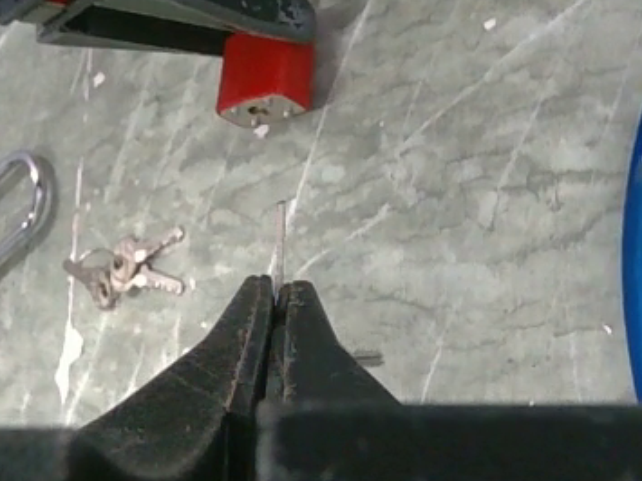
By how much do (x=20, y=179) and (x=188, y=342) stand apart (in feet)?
0.506

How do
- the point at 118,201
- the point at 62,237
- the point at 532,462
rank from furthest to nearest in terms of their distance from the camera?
the point at 62,237
the point at 118,201
the point at 532,462

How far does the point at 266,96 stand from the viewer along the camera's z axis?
0.273 metres

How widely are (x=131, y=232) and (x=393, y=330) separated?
14.3cm

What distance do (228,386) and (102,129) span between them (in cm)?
29.5

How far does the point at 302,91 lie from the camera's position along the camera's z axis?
27.6cm

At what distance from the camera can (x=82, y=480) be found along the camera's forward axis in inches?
1.43

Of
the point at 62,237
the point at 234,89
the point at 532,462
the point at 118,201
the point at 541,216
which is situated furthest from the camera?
the point at 62,237

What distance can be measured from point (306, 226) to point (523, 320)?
3.46 inches

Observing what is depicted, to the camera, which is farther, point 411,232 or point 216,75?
point 216,75

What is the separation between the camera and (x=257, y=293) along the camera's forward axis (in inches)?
5.31

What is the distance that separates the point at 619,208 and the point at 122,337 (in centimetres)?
21.9

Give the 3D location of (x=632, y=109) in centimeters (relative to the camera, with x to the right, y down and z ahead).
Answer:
(8.5, -3.6, 21.4)

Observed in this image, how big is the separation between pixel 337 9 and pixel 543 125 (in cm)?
9.3

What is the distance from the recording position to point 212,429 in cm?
7.5

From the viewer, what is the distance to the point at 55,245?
38.2 centimetres

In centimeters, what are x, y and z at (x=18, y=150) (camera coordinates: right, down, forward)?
(-15.5, -4.6, 39.7)

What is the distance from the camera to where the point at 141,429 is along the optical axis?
0.258 feet

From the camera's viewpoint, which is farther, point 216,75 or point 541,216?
point 216,75

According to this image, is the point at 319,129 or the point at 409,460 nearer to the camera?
the point at 409,460

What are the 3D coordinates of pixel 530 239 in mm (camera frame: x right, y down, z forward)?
(61, 0, 230)

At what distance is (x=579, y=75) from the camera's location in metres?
0.223

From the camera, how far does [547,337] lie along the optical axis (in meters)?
0.226
